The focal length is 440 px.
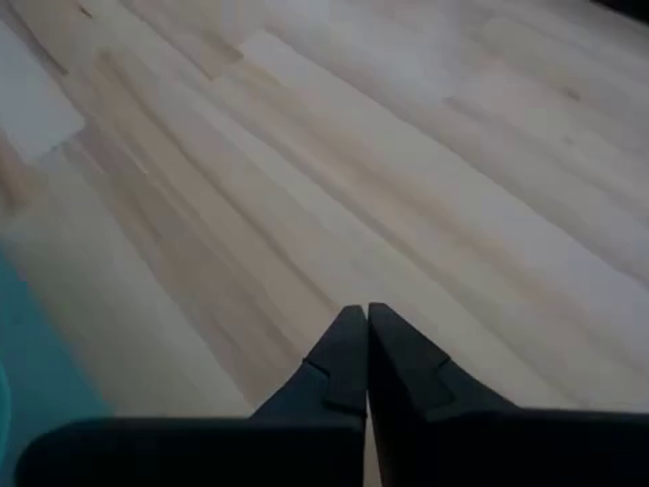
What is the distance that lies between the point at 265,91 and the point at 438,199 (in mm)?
117

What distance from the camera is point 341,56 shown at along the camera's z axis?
254 mm

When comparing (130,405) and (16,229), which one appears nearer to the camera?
(130,405)

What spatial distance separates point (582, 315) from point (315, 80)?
175 mm

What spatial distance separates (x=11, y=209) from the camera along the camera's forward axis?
23.2 centimetres

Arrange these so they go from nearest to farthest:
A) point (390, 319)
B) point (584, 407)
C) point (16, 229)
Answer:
point (390, 319), point (584, 407), point (16, 229)

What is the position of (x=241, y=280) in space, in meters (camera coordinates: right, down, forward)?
(-0.037, 0.017, 0.197)

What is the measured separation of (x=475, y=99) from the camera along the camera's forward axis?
8.98 inches

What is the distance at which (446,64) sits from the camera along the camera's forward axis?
0.791 feet

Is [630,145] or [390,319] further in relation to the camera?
[630,145]

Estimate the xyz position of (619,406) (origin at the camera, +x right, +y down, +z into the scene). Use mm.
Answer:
(104, 58, 158)

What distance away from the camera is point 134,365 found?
18.5cm

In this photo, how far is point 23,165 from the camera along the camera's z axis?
24.5 cm

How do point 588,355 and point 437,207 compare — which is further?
point 437,207

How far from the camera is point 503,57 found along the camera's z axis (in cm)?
23.9

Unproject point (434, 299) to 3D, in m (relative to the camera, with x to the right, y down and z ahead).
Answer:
(0.045, 0.023, 0.183)

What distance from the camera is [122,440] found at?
36mm

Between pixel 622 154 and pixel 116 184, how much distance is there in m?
0.247

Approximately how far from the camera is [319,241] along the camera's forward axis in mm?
201

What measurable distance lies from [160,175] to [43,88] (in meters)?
0.119

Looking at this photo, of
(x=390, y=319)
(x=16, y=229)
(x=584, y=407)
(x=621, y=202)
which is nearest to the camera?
(x=390, y=319)

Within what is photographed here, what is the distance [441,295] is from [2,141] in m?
0.265

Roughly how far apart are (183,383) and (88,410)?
0.038 meters
